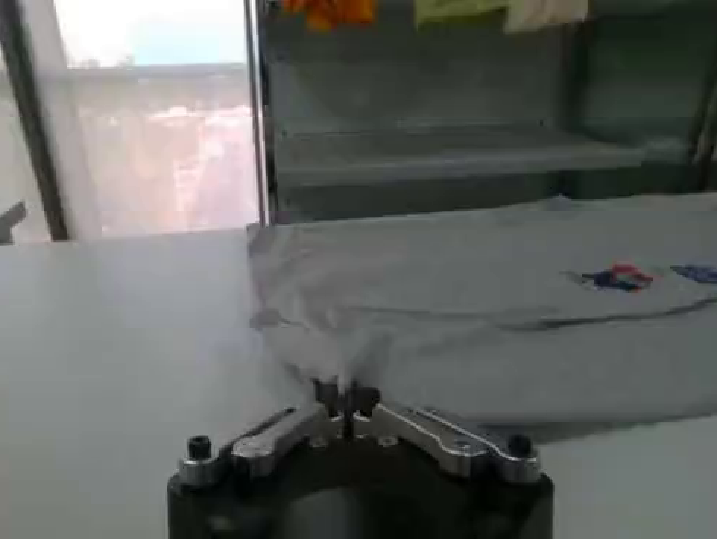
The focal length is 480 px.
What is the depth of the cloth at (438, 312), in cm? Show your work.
True size ~ 33.5 cm
Opposite edges: (256, 316), (714, 308)
Size in pixels = sqrt((714 - 256)**2 + (316 - 308)**2) = 458 px
Distance from the camera = focal length * true size / size in pixels = 480 * 33.5 / 458 = 35.1 cm
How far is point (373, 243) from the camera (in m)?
0.467
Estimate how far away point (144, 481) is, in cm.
22.0
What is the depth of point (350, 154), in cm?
116.7
